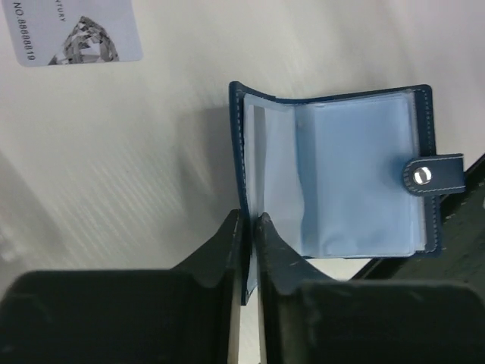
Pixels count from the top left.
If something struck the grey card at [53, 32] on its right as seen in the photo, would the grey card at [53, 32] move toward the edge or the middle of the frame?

The edge

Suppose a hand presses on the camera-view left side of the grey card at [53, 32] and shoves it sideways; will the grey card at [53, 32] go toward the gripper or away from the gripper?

Toward the gripper

